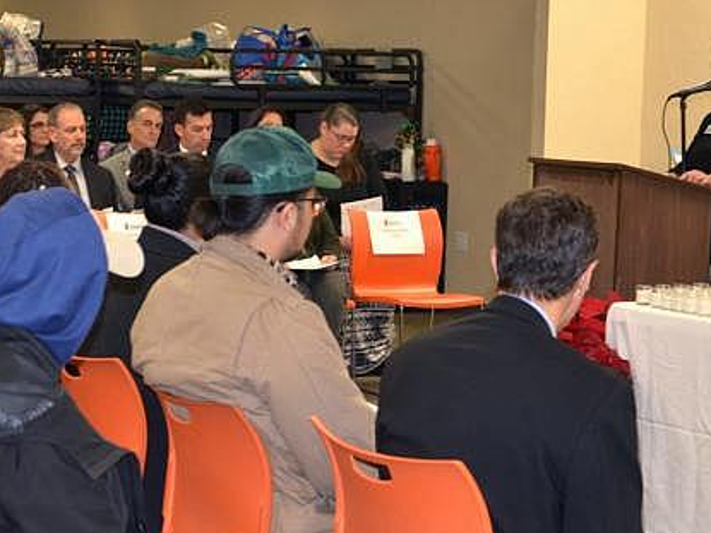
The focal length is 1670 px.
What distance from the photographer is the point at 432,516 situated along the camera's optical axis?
9.62ft

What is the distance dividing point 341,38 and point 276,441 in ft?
33.2

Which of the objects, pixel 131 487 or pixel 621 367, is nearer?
pixel 131 487

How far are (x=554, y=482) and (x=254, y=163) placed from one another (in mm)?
1198

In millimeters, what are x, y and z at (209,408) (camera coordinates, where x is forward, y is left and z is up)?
(3505, 306, -299)

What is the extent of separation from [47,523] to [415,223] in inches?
254

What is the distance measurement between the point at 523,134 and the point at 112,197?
4.13 m

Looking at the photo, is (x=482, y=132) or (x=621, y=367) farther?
(x=482, y=132)

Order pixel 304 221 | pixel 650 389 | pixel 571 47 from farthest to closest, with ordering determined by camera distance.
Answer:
pixel 571 47
pixel 650 389
pixel 304 221

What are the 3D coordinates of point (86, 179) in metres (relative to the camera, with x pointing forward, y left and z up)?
(7.96, 1.29, 0.42)

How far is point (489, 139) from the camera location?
1178 centimetres

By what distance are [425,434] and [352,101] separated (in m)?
9.28

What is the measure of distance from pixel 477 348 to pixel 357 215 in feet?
18.1

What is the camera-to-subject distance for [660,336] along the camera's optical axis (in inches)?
222

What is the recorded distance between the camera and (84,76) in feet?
34.4

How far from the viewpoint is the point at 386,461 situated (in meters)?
2.92

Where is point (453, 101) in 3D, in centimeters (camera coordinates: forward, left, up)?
(1214, -71, 119)

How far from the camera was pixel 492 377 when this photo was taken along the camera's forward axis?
2926mm

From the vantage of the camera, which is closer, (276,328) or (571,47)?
(276,328)

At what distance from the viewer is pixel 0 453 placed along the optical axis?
238 centimetres

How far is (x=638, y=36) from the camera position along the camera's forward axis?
1058 centimetres

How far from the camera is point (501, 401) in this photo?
9.55 feet

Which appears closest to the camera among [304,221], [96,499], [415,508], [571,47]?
[96,499]
